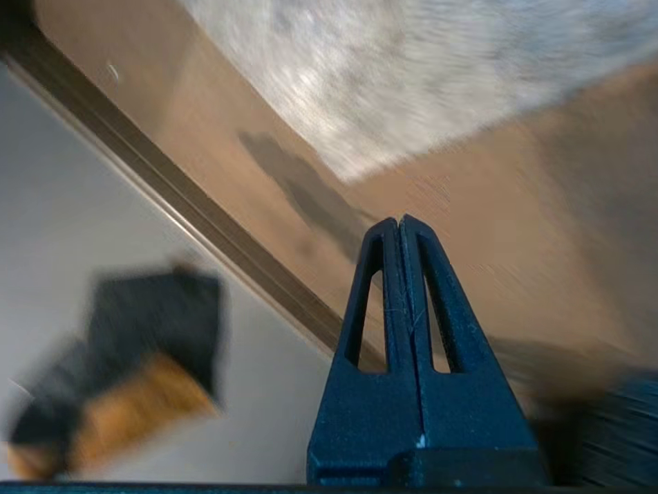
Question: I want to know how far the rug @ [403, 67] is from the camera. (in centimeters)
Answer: ~28.0 cm.

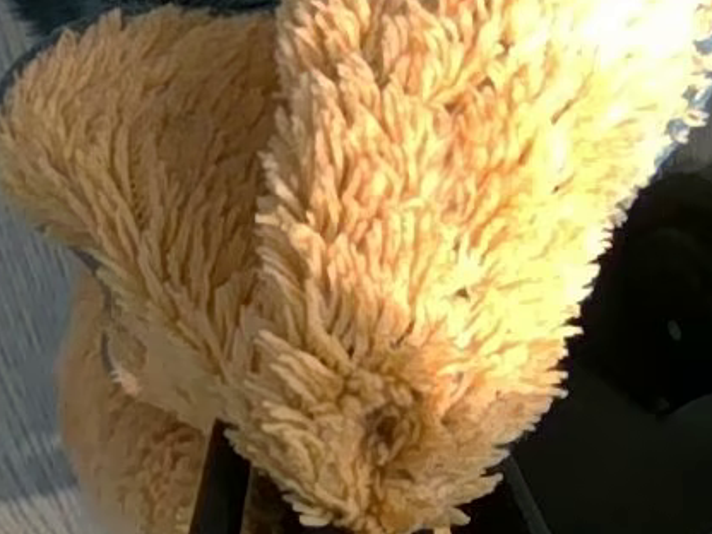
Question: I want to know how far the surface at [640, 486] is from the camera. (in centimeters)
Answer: ~40.0 cm.

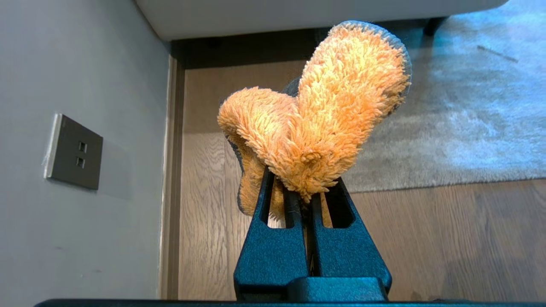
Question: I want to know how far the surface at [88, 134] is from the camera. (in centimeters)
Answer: ~39.6 cm.

